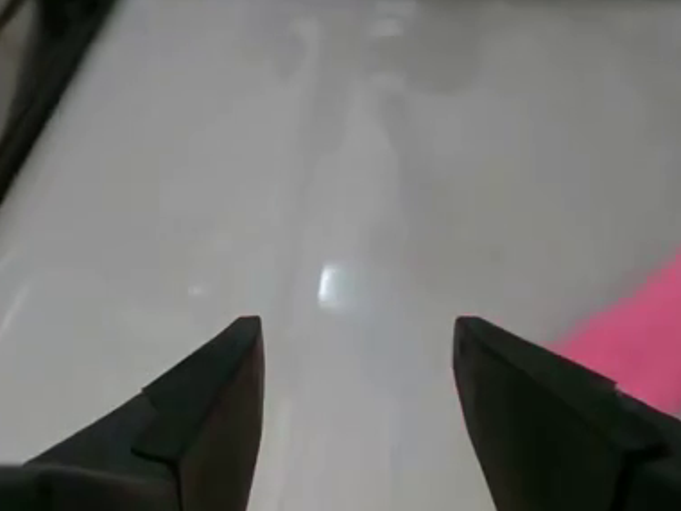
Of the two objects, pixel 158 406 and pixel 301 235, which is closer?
pixel 158 406

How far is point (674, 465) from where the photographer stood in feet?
0.193

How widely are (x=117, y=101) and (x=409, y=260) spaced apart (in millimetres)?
336

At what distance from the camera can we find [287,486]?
350 mm

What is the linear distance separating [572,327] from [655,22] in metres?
0.369

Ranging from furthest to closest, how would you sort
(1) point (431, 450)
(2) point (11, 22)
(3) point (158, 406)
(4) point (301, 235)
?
(2) point (11, 22) → (4) point (301, 235) → (1) point (431, 450) → (3) point (158, 406)

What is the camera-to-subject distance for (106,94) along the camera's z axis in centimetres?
56.6

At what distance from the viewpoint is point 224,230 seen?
0.462 m

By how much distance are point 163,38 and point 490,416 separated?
2.034 ft

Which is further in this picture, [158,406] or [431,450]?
[431,450]

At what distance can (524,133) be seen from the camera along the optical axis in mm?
510

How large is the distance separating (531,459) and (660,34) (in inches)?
24.45

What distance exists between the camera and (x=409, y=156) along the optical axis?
50.0cm

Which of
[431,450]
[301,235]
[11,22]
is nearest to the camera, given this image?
[431,450]

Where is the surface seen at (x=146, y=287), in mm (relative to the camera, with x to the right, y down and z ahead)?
(-148, 25, 434)

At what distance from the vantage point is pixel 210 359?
0.086 meters

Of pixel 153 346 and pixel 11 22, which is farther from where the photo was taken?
pixel 11 22

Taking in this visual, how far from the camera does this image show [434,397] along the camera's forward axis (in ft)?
1.243

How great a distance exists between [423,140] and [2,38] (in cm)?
235.9

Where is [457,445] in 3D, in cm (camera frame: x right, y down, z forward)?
(7.2, 11.7, 36.1)

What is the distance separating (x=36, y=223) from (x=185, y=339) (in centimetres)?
18.3

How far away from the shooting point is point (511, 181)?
1.573ft

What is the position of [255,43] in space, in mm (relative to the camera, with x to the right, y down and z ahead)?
(-89, -221, 600)
